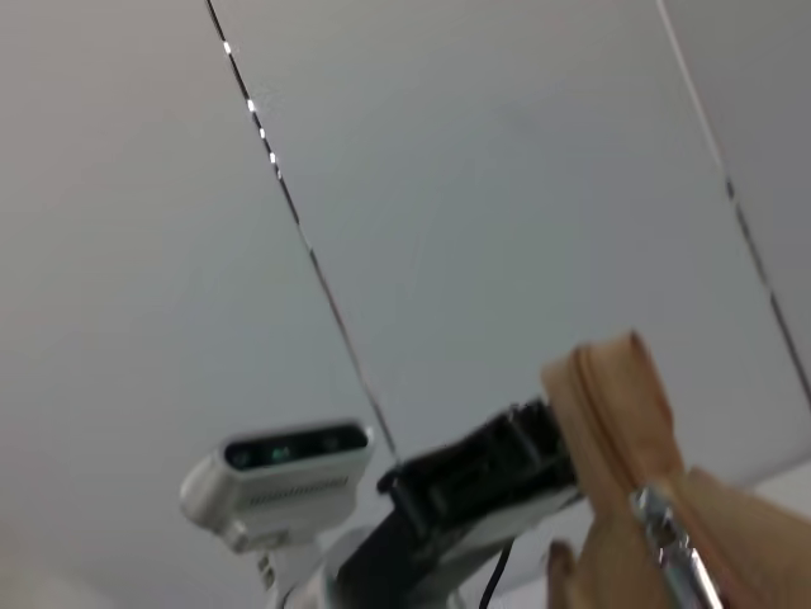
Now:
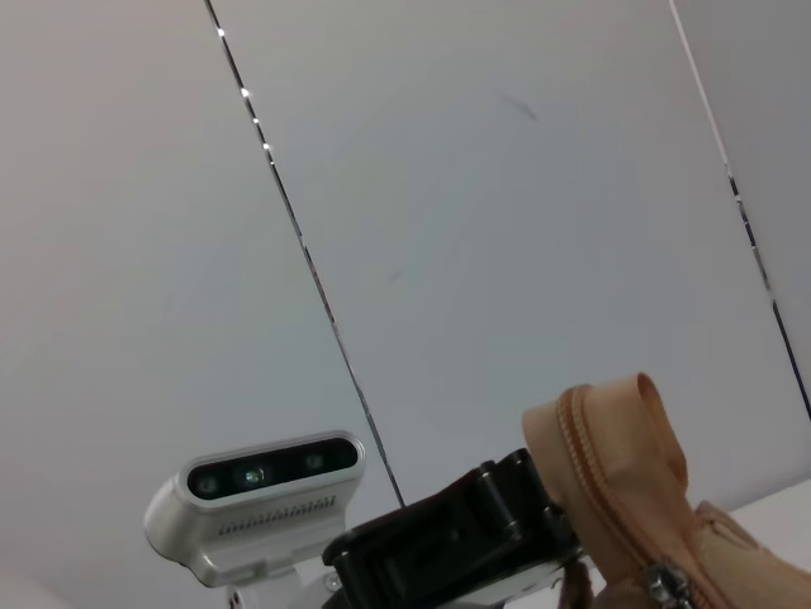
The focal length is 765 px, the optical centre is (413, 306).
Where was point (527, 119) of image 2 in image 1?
[524, 123]
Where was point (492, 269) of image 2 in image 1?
[494, 269]
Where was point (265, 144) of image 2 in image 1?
[272, 154]
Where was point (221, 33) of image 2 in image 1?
[227, 49]
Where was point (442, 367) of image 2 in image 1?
[448, 365]
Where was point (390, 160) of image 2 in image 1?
[393, 166]
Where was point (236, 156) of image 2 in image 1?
[243, 166]
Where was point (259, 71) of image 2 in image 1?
[263, 84]
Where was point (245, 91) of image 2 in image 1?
[251, 105]
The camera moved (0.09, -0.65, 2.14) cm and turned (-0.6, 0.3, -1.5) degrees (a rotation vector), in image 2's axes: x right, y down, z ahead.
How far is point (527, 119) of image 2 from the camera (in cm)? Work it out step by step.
Match in image 1: (524, 123)
Lens distortion: small
Without the rotation = (524, 123) rotated by (0.6, -0.3, 1.5) degrees = (525, 118)
Disparity in x = 525 − 527 = -2 px, too small to triangulate
Estimated depth ≈ 72.1 cm
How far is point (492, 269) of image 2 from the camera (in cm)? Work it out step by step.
Match in image 1: (494, 269)
Lens distortion: small
Without the rotation = (494, 269) rotated by (0.6, -0.3, 1.5) degrees = (491, 263)
Disparity in y = 263 − 269 = -6 px, too small to triangulate
Estimated depth ≈ 72.8 cm
